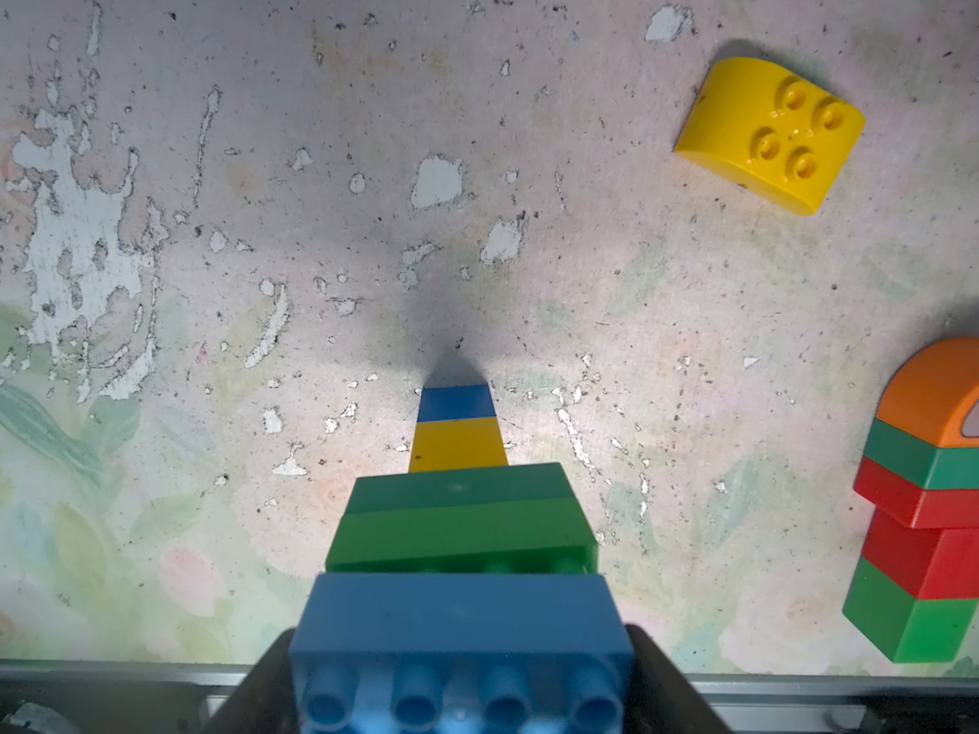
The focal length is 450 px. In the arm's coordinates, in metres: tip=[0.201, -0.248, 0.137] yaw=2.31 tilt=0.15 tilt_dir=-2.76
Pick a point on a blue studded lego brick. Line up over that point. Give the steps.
Blue studded lego brick: pixel (464, 401)
Where the gripper would land: (461, 633)
Gap right in the image ≈ 0.007 m
Gap up in the image ≈ 0.007 m
Image right, in the arm's axes = (cos(yaw), sin(yaw)) = (cos(2.31), sin(2.31)) = (-0.674, 0.739)
Image up, in the arm's axes = (-sin(yaw), cos(yaw)) = (-0.739, -0.674)
Move = gap right × image right + gap up × image up = 0.007 × (-0.674, 0.739) + 0.007 × (-0.739, -0.674) = (-0.010, 0.000) m
Goal = tip + move = (0.201, -0.248) + (-0.010, 0.000) = (0.191, -0.248) m
Length of the move = √((-0.010)² + 0.000²) = 0.010 m
Lined up already (within 0.02 m)? 0.010 < 0.02, so yes
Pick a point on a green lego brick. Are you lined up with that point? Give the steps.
Green lego brick: pixel (914, 629)
Where the gripper would land: (461, 633)
Gap right in the image ≈ 0.228 m
Gap up in the image ≈ -0.103 m
Image right, in the arm's axes = (cos(yaw), sin(yaw)) = (cos(2.31), sin(2.31)) = (-0.674, 0.739)
Image up, in the arm's axes = (-sin(yaw), cos(yaw)) = (-0.739, -0.674)
Move = gap right × image right + gap up × image up = 0.228 × (-0.674, 0.739) + (-0.103) × (-0.739, -0.674) = (-0.078, 0.238) m
Goal = tip + move = (0.201, -0.248) + (-0.078, 0.238) = (0.123, -0.010) m
Length of the move = √((-0.078)² + 0.238²) = 0.250 m
Lined up (within 0.02 m)? 0.250 ≥ 0.02, so no
